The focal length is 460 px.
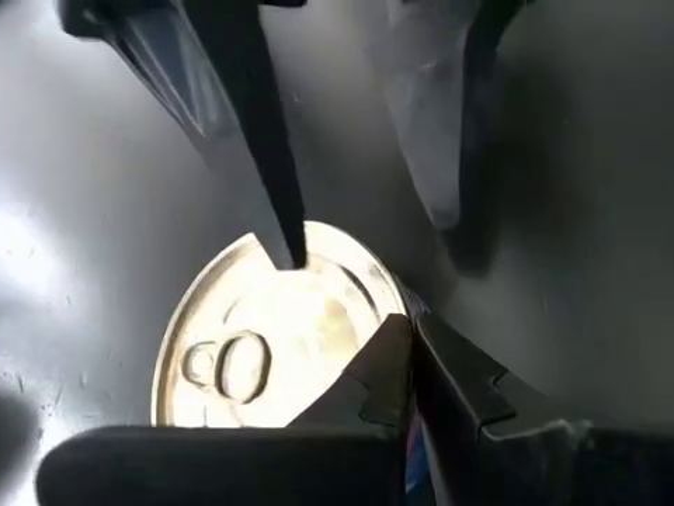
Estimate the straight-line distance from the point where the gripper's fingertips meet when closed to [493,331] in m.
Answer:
0.051

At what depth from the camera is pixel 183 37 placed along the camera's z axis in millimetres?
108

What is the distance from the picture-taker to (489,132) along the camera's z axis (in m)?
0.176

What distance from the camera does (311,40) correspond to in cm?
24.0

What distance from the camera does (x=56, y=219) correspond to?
269 mm

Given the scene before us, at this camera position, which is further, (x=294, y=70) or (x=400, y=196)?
(x=294, y=70)

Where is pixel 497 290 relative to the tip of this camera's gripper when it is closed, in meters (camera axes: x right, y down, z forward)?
(0.036, -0.008, 0.043)

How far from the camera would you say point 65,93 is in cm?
32.1

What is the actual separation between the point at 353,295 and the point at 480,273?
2.07 inches

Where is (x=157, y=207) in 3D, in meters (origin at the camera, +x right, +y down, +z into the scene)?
(-0.090, -0.023, 0.238)

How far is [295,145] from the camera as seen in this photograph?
215mm

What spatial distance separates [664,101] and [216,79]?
152mm

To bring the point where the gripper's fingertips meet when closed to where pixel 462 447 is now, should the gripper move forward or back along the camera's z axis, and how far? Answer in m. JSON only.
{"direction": "back", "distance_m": 0.043}

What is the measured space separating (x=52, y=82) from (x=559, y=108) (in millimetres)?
336

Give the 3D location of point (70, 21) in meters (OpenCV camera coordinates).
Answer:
(-0.059, -0.051, 0.106)

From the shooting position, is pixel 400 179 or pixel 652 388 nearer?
pixel 652 388

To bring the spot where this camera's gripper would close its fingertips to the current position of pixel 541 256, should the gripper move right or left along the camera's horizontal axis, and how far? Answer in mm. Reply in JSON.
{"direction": "right", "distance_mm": 50}

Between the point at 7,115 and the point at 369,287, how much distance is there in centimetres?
34.2

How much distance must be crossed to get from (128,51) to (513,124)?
0.132m

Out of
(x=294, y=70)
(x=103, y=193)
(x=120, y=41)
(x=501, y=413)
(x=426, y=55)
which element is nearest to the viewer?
(x=501, y=413)

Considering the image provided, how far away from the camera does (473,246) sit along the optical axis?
160mm

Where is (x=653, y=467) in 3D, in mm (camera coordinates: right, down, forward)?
(24, 17, 33)

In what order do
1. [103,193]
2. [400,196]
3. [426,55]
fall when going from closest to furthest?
1. [426,55]
2. [400,196]
3. [103,193]

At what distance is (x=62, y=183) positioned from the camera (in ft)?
0.924

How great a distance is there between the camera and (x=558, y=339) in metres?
0.137

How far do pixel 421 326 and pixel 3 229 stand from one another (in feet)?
0.959
